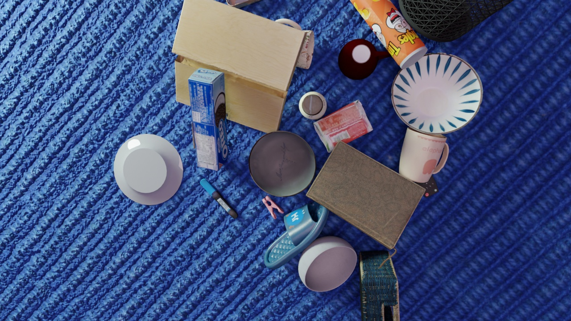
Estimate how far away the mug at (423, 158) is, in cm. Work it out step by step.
Edges: (428, 134), (418, 182)
Physical size parallel to the image plane ≈ 10.7 cm
Apparent size = √((428 − 418)² + (182 − 134)²) = 49 px
Focal length ≈ 410 px
Distance = focal length × physical size ÷ apparent size = 410 × 10.7 ÷ 49 = 89.5 cm
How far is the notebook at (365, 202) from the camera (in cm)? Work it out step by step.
Edges: (320, 169), (408, 220)
Physical size parallel to the image plane ≈ 21.4 cm
Apparent size = √((408 − 320)² + (220 − 169)²) = 102 px
Distance = focal length × physical size ÷ apparent size = 410 × 21.4 ÷ 102 = 86.0 cm
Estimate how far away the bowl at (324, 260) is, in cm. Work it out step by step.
Edges: (298, 263), (356, 263)
Physical size parallel to the image plane ≈ 13.0 cm
Apparent size = 356 − 298 = 58 px
Distance = focal length × physical size ÷ apparent size = 410 × 13.0 ÷ 58 = 91.9 cm
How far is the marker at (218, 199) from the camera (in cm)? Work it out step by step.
Edges: (201, 179), (236, 217)
Physical size parallel to the image plane ≈ 12.4 cm
Apparent size = √((236 − 201)² + (217 − 179)²) = 52 px
Distance = focal length × physical size ÷ apparent size = 410 × 12.4 ÷ 52 = 97.8 cm
